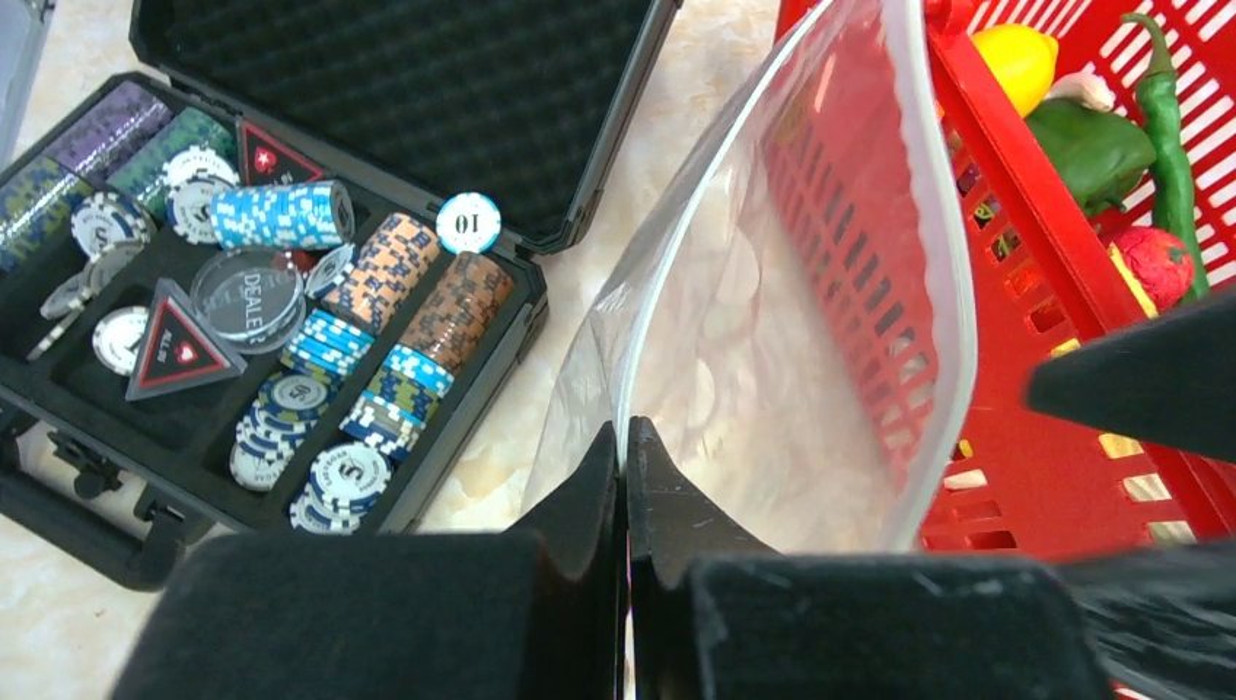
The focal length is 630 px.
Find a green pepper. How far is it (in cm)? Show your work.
Pixel: (1096, 146)
Edges: (1066, 97), (1128, 195)
Span in pixels = √((1128 − 1066)² + (195 − 97)²) = 116 px
Physical span ≈ 8.2 cm
Distance from the camera = focal length × physical span / span in pixels = 630 × 8.2 / 116 = 44.5 cm
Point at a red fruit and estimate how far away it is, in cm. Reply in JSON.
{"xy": [1156, 258], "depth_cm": 39.2}
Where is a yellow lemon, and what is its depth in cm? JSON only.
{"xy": [1019, 51], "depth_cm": 40.3}
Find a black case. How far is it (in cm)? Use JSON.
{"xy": [443, 98], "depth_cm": 39.6}
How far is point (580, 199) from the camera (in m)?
0.37
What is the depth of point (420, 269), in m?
0.37
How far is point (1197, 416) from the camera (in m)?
0.14
